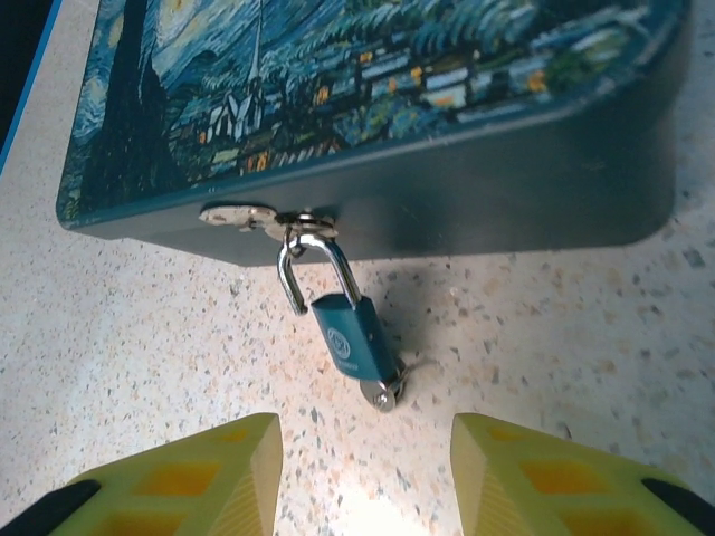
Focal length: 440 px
(1) Fingertips to the padlock @ 352,341: how far in cm?
Solution: 3.7 centimetres.
